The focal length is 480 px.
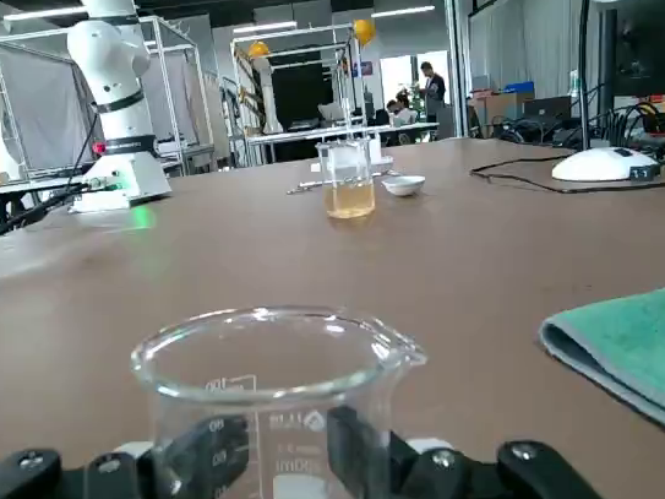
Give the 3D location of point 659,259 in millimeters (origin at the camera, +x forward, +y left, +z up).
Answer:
(365, -248, -7)

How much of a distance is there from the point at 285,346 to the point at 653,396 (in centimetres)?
15.4

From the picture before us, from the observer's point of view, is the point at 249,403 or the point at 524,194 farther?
the point at 524,194

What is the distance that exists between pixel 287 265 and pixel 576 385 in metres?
0.294

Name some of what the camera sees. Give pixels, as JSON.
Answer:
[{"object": "empty glass beaker", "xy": [274, 413]}]

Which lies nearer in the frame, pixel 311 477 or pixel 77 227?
pixel 311 477

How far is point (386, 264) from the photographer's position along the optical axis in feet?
1.421

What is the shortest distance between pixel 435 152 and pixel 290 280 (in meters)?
1.030

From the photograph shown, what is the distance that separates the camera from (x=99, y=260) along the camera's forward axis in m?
0.577

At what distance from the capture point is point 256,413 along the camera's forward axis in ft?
0.347

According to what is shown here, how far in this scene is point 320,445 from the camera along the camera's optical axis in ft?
0.358

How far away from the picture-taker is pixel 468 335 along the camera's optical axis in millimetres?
282

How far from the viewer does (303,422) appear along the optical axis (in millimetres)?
107

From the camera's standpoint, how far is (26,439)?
0.754 feet

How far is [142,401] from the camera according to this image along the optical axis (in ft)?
0.825

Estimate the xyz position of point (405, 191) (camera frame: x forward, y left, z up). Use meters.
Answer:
(0.733, -0.113, 0.089)

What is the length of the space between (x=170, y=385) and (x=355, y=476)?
0.048 metres

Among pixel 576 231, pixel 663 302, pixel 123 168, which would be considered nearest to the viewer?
pixel 663 302
